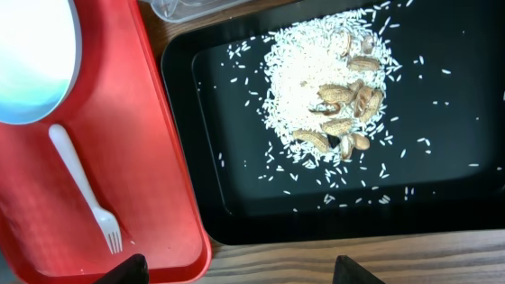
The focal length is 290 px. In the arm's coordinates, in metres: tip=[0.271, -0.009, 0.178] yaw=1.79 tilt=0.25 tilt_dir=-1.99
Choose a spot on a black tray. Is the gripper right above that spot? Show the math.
Black tray: at (468, 198)
Going straight down, the gripper lands at: (281, 144)
Gap right in the picture ~ 0.159 m
Gap up in the picture ~ -0.039 m
Picture right, in the arm's axes = (cos(yaw), sin(yaw)) = (cos(1.79), sin(1.79)) = (-0.217, 0.976)
Picture up, in the arm's axes = (-sin(yaw), cos(yaw)) = (-0.976, -0.217)
Move = gap right * picture right + gap up * picture up = 0.159 * (-0.217, 0.976) + (-0.039) * (-0.976, -0.217) = (0.004, 0.164) m
Goal = tip + move = (0.271, -0.009) + (0.004, 0.164) = (0.275, 0.155) m
Length of the move = sqrt(0.004**2 + 0.164**2) = 0.164 m
Lined up (within 0.02 m)? 0.164 >= 0.02, so no
